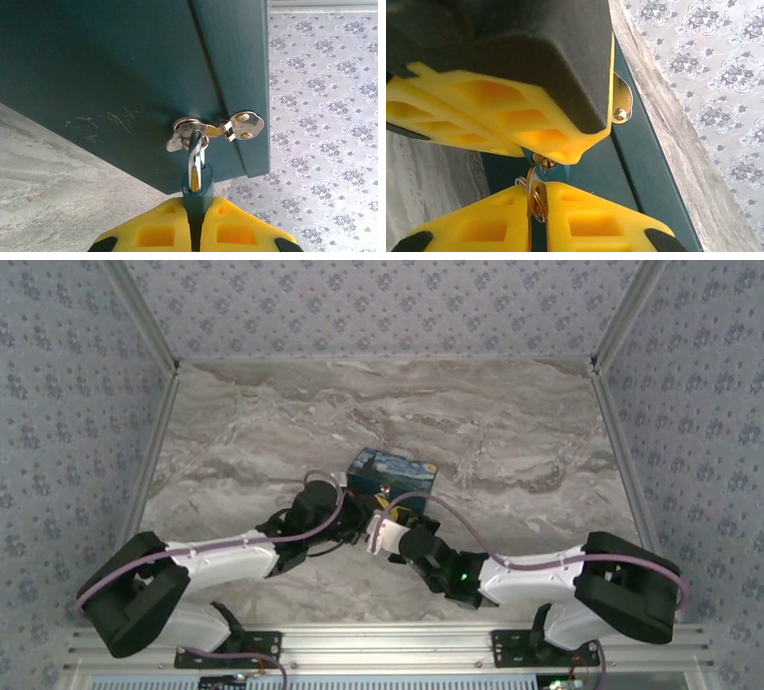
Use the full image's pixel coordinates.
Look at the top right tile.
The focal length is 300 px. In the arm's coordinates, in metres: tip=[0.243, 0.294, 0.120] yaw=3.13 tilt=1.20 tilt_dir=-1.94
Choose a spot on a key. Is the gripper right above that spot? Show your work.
Key: at (533, 190)
Going straight down, the gripper lands at: (405, 240)
Error right in the image ~ -0.007 m (measured in the arm's xy plane; from this camera angle, the point appears right of the landing spot)
Error up in the image ~ 0.000 m
Image right, in the arm's axes = (cos(yaw), sin(yaw)) = (cos(3.13), sin(3.13)) = (-1.000, 0.012)
Image up, in the arm's axes = (-sin(yaw), cos(yaw)) = (-0.012, -1.000)
Move = error right * image right + error up * image up = -0.007 * (-1.000, 0.012) + 0.000 * (-0.012, -1.000) = (0.007, 0.000) m
Target = tip + move = (0.243, 0.294) + (0.007, 0.000) = (0.250, 0.294) m
Distance to move = sqrt(0.007**2 + 0.000**2) = 0.007 m
Lined up (within 0.02 m)? 0.007 < 0.02, so yes
